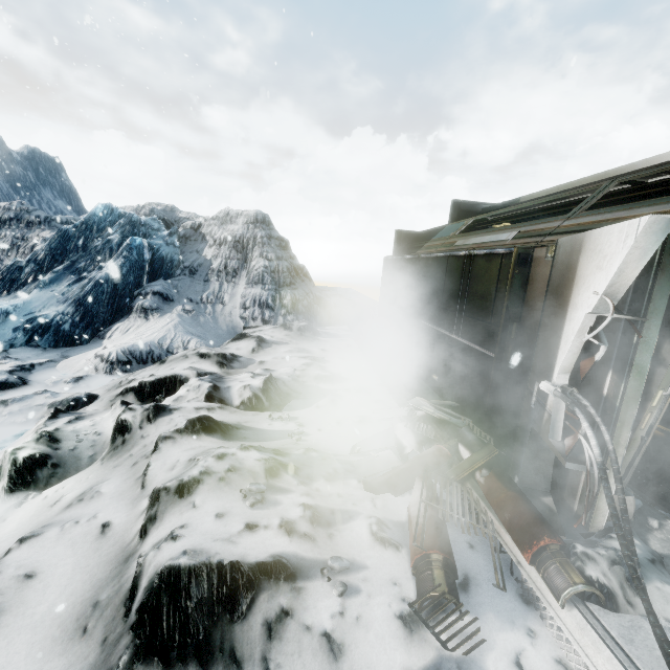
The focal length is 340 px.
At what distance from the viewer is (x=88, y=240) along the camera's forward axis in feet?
46.9

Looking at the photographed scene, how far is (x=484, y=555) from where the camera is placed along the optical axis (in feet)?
10.0

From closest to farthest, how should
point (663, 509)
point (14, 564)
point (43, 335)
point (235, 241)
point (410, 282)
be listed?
point (14, 564)
point (663, 509)
point (410, 282)
point (43, 335)
point (235, 241)

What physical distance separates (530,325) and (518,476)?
6.13 ft

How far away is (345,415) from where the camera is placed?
590cm

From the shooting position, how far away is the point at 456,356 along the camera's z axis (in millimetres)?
5727

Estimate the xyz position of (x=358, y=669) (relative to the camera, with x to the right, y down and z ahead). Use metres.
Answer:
(0.16, 2.22, 2.22)

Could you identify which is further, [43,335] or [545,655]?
[43,335]

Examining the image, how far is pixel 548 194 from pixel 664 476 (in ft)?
21.0

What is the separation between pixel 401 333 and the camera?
8.89m

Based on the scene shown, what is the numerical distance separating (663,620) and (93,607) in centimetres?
421

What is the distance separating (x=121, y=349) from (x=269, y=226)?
8890 millimetres

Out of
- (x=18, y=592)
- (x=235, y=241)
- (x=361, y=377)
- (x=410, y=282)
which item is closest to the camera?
(x=18, y=592)

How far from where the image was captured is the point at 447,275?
6.29 metres

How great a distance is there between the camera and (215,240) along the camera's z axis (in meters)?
15.8

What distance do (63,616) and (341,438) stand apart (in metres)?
3.41

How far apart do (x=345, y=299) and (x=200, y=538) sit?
16613 millimetres

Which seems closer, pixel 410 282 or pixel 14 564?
pixel 14 564

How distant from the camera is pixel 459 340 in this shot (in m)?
5.69

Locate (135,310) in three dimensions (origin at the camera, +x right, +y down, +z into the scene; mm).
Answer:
(-7186, -886, 12070)

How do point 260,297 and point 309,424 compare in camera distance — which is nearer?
point 309,424

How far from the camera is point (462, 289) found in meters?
5.68

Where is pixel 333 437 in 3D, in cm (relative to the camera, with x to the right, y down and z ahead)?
(-2, 157, 516)
